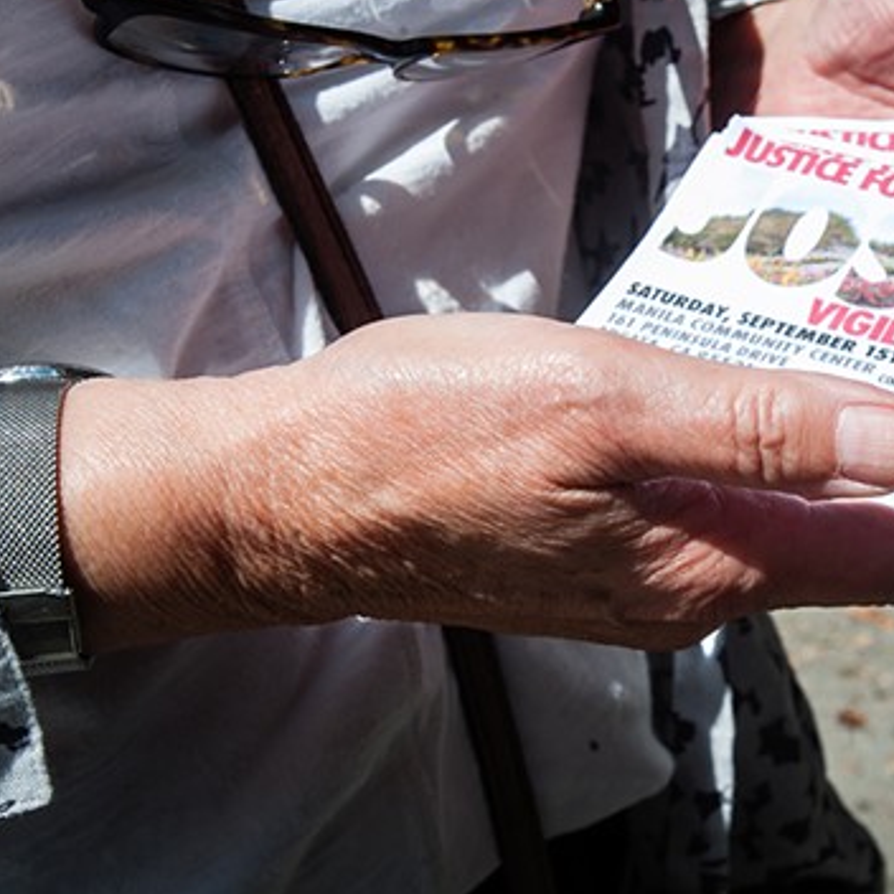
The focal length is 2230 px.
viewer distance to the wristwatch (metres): 0.428
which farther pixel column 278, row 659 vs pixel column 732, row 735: pixel column 732, row 735
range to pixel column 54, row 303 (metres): 0.466
